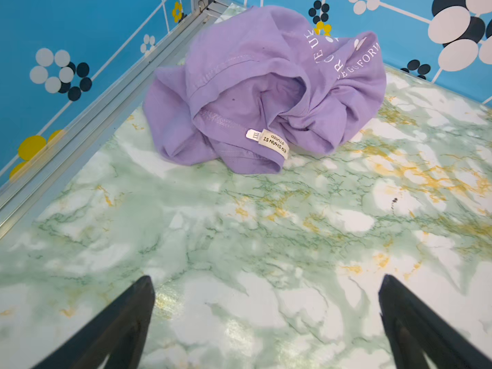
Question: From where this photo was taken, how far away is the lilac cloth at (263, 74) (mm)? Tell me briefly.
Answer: The depth of the lilac cloth at (263, 74) is 224 millimetres.

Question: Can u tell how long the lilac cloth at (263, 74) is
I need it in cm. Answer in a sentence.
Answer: In the real world, the longest dimension of the lilac cloth at (263, 74) is about 28.6 centimetres.

